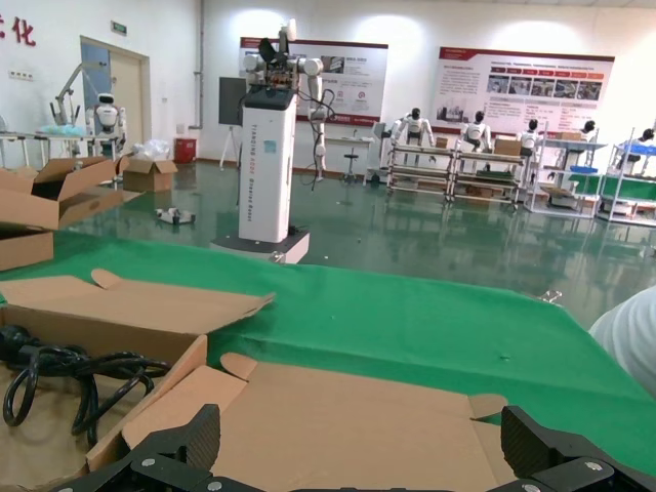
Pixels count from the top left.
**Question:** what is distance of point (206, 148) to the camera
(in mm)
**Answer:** around 7351 millimetres

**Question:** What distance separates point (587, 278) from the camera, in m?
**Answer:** around 3.484 metres

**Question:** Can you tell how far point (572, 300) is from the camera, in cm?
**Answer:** around 299.6 centimetres

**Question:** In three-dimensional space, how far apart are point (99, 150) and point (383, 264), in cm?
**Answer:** around 435.8 centimetres

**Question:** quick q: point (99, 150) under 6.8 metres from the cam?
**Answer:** yep

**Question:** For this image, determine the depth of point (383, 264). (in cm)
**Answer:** around 336.7 centimetres

